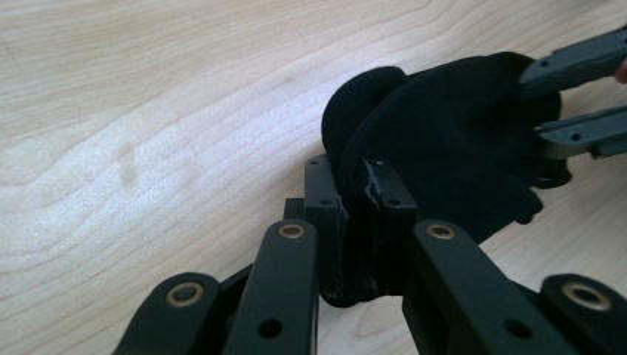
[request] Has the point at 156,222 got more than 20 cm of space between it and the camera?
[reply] no
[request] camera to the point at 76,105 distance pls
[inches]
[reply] Looks like 4.9 in.
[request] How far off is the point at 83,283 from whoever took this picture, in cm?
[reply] Its depth is about 11.5 cm.
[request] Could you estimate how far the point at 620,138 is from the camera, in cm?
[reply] The depth is 13.0 cm.
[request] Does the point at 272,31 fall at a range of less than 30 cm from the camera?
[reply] yes
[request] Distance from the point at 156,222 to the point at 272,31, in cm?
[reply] About 10.2 cm, straight-line.
